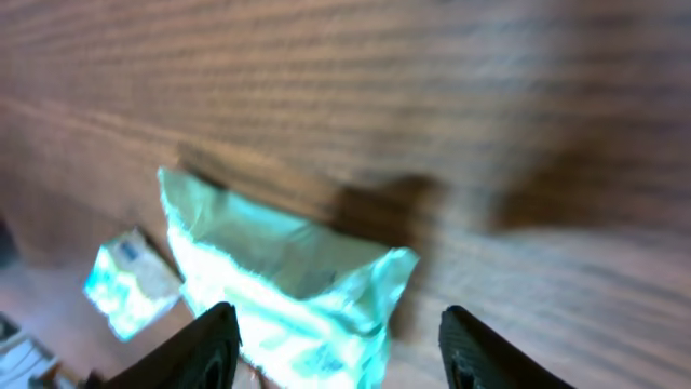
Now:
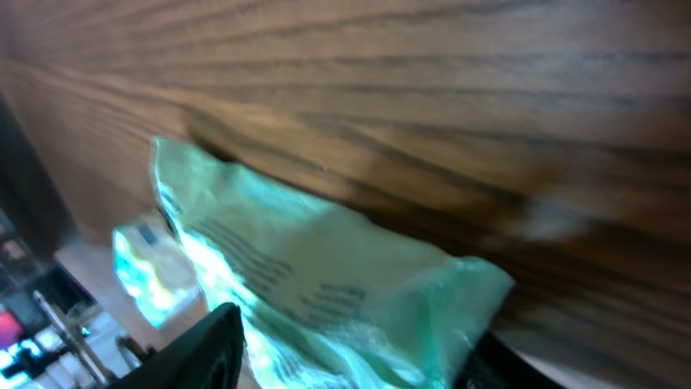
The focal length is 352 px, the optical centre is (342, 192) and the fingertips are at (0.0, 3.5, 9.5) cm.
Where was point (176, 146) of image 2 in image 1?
[177, 175]
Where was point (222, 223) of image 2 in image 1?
[224, 235]
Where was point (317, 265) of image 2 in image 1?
[298, 262]
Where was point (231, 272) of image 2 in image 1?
[237, 269]
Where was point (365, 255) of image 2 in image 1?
[331, 255]
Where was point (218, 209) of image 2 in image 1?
[217, 225]
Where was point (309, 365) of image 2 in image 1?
[292, 334]
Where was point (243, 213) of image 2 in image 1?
[237, 227]
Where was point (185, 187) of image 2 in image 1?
[189, 208]
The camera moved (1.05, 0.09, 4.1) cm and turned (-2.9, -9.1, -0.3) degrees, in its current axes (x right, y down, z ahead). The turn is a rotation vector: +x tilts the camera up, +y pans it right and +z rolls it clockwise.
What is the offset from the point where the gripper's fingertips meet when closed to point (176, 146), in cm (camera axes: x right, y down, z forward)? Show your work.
Same point in image 1: (177, 175)
Lens distortion: small
Without the rotation = (177, 175) rotated by (2.9, 9.1, 0.3) degrees = (241, 158)
Disparity in x = 241 - 176 = 65 px
Pixels from centre = 241 - 342 = -101 px
Depth = (focal length × move right - pixels from centre × move ahead) / disparity = (352 × 1.05 - (-101) × 4.1) / 65 = (369.6 - (-414.1)) / 65 = 783.7 / 65 = 12.1 cm
Right of the camera = (x - centre x) × depth / focal length = (176 - 342) × 12.1 / 352 = -5.7 cm
Down from the camera = (y - centre y) × depth / focal length = (146 - 192) × 12.1 / 352 = -1.6 cm
Offset = (right, down, depth) - fingertips = (-5.7, -1.6, 12.1) - (0.0, 3.5, 9.5) = (-5.7, -5.1, 2.6) cm
Is that point where the fingertips would close? no
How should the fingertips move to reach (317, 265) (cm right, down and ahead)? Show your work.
Same point in image 1: (298, 262)
Lens distortion: small
Without the rotation = (298, 262) rotated by (2.9, 9.1, 0.3) degrees = (354, 243)
Disparity in x = 354 - 317 = 37 px
Pixels from centre = 354 - 342 = 12 px
Depth = (focal length × move right - pixels from centre × move ahead) / disparity = (352 × 1.05 - 12 × 4.1) / 37 = (369.6 - 49.2) / 37 = 320.4 / 37 = 8.7 cm
Right of the camera = (x - centre x) × depth / focal length = (317 - 342) × 8.7 / 352 = -0.6 cm
Down from the camera = (y - centre y) × depth / focal length = (265 - 192) × 8.7 / 352 = 1.8 cm
Offset = (right, down, depth) - fingertips = (-0.6, 1.8, 8.7) - (0.0, 3.5, 9.5) = (-0.6, -1.7, -0.8) cm
Is that point where the fingertips would close? no
